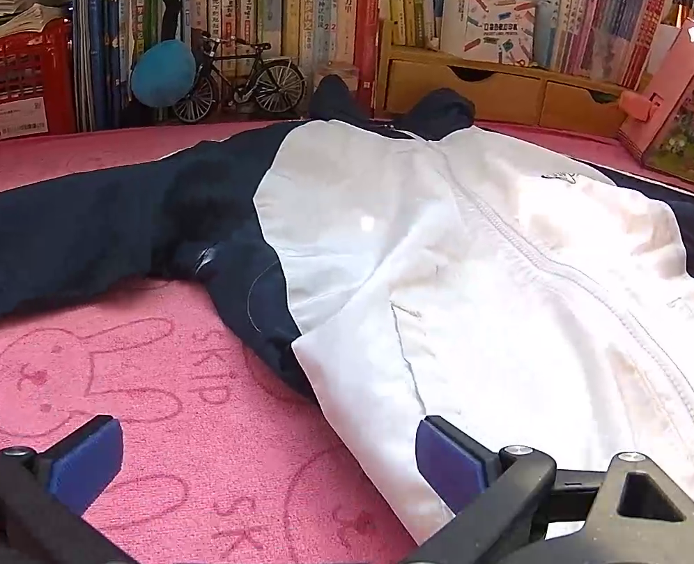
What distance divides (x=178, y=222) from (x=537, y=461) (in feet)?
0.870

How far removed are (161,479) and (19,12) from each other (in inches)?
17.80

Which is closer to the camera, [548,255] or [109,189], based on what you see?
[109,189]

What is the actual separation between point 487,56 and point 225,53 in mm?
329

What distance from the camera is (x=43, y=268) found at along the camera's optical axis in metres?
0.263

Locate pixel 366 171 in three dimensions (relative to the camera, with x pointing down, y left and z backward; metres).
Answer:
(-0.092, -0.017, -0.428)

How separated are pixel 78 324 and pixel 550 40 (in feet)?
2.300

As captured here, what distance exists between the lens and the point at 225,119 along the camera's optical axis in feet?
1.905

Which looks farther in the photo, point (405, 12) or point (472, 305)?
point (405, 12)

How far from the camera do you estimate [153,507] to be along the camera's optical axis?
0.173 meters

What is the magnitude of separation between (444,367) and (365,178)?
0.760ft

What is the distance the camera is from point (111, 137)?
0.496 m

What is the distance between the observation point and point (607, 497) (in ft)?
0.249

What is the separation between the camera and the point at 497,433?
198 millimetres

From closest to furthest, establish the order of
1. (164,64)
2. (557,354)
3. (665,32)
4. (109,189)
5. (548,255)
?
(557,354)
(109,189)
(548,255)
(164,64)
(665,32)

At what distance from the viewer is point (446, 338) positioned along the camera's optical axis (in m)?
0.243

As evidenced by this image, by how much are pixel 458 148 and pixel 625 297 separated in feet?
0.779

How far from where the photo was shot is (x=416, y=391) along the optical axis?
8.14 inches

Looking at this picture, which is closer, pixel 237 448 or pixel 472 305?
pixel 237 448

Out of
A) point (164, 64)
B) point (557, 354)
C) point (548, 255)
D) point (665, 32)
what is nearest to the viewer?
point (557, 354)

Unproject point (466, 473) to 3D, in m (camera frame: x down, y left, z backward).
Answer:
(0.042, -0.027, -0.108)

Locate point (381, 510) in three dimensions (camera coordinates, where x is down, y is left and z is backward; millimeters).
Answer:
(88, -15, -189)

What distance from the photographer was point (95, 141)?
1.581ft
